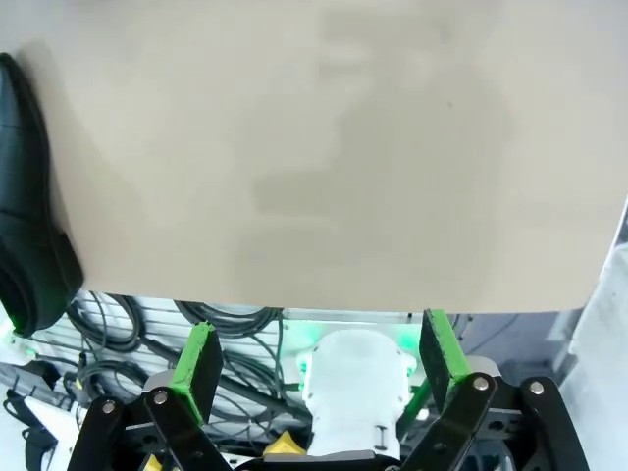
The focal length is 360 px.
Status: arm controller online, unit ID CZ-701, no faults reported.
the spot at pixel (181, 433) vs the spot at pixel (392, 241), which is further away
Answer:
the spot at pixel (392, 241)
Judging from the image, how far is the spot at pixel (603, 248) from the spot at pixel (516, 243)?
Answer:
102mm
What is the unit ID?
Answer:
The unit ID is CZ-701.
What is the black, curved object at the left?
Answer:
It looks like a black shoe.
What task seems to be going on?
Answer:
Possibly handling a shoe on a table.
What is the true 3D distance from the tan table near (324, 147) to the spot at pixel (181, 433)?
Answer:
206mm
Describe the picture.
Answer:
A gripper with green-lined fingers faces a mostly empty beige tabletop with a black shoe at its left edge, and coiled cables lie below.
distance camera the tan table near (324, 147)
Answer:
243mm
